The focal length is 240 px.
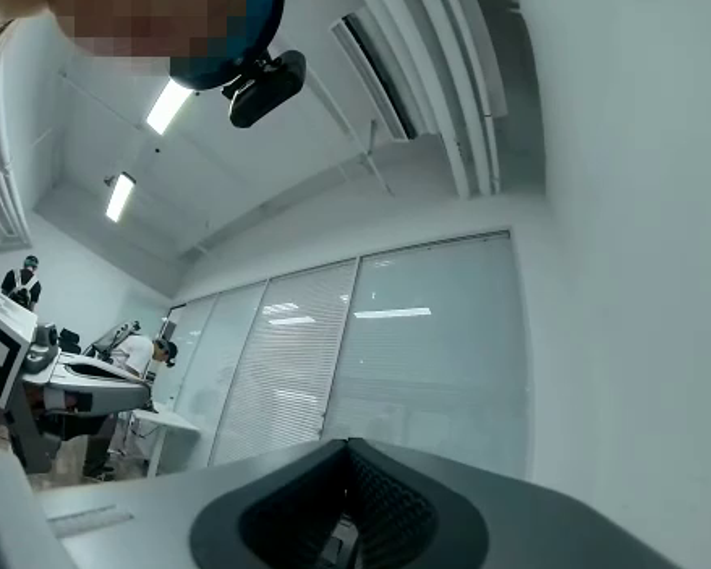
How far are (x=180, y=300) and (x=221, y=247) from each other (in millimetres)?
1308

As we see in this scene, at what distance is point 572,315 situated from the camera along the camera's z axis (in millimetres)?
1051

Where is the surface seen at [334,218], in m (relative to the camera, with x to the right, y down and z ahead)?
(-0.229, -0.737, 2.699)

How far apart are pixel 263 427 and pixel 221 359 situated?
44.78 inches

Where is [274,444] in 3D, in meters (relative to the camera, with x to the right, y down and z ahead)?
(-0.604, 1.162, 1.499)

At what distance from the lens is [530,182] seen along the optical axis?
66.57 inches

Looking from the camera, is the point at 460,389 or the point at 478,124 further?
the point at 478,124

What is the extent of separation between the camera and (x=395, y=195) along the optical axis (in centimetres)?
238.5

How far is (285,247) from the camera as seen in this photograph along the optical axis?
2.893 meters

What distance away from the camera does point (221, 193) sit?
327.3 cm

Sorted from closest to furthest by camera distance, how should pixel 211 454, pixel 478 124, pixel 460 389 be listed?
pixel 460 389 → pixel 478 124 → pixel 211 454

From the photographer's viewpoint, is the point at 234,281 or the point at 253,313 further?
the point at 234,281

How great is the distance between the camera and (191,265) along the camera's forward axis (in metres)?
4.844

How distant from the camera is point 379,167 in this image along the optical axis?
2.805 meters

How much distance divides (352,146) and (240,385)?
267.3cm

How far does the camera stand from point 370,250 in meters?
2.106

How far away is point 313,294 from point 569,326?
74.74 inches

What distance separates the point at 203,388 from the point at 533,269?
3.227 m

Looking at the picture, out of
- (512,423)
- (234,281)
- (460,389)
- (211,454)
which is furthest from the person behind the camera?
(234,281)

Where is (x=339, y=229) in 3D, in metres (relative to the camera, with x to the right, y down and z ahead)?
(-0.165, -0.570, 2.526)

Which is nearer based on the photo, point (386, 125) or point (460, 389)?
point (460, 389)

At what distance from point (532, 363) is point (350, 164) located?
268.8cm

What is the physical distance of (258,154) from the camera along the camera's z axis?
272.8cm
